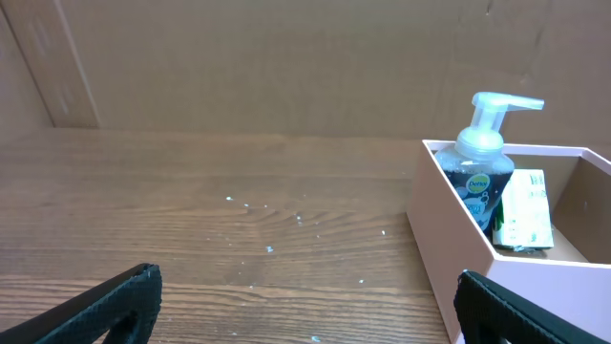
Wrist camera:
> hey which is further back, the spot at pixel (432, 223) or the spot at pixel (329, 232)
The spot at pixel (329, 232)
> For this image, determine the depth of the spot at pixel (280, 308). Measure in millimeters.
279 mm
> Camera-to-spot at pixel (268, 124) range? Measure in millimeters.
612 mm
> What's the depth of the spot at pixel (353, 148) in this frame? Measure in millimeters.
570 mm
